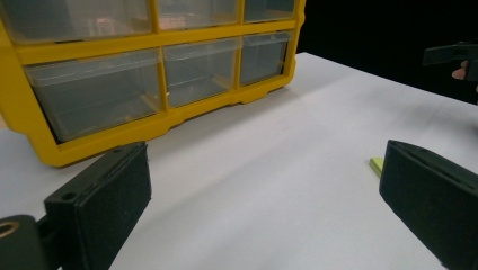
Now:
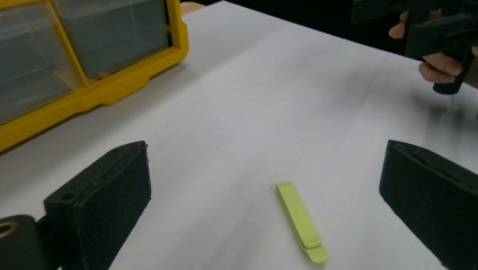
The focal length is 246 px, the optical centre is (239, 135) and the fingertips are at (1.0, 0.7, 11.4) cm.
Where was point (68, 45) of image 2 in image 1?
[238, 61]
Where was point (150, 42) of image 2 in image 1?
[267, 70]
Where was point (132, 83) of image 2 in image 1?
[258, 93]
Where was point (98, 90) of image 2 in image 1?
[242, 92]
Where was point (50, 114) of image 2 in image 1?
[216, 101]
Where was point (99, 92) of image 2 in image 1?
[242, 94]
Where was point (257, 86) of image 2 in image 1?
[343, 106]
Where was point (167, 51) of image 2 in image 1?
[279, 76]
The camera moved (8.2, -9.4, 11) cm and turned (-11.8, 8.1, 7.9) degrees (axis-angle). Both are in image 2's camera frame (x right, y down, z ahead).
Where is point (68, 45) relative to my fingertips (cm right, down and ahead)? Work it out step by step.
Same point in image 1: (238, 61)
Lens distortion: small
With the camera's turn undone = (238, 61) rotated by (11.8, -8.1, -7.9) degrees = (186, 3)
Parallax in x = 186 - 68 = 118 px
Pixels from centre = 186 - 239 = -53 px
Depth = (focal length * move right - pixels from centre * move ahead) / parallax = (246 * 8.2 - (-53) * 11) / 118 = (2017.2 - (-583)) / 118 = 2600.2 / 118 = 22.0 cm
Right of the camera ~ -15.5 cm
Down from the camera ~ -8.2 cm
From the fingertips = (right, down, depth) - fingertips = (-15.5, -8.2, 22.0) - (1.0, 0.7, 11.4) = (-16.5, -8.9, 10.6) cm
Between the fingers? no
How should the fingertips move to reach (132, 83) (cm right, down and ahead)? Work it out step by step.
Same point in image 1: (258, 93)
Lens distortion: small
With the camera's turn undone = (258, 93) rotated by (11.8, -8.1, -7.9) degrees = (213, 38)
Parallax in x = 213 - 132 = 81 px
Pixels from centre = 213 - 239 = -26 px
Depth = (focal length * move right - pixels from centre * move ahead) / parallax = (246 * 8.2 - (-26) * 11) / 81 = (2017.2 - (-286)) / 81 = 2303.2 / 81 = 28.4 cm
Right of the camera = (x - centre x) * depth / focal length = (132 - 239) * 28.4 / 246 = -12.4 cm
Down from the camera = (y - centre y) * depth / focal length = (83 - 135) * 28.4 / 246 = -6.0 cm
From the fingertips = (right, down, depth) - fingertips = (-12.4, -6.0, 28.4) - (1.0, 0.7, 11.4) = (-13.4, -6.7, 17.0) cm
Between the fingers? no
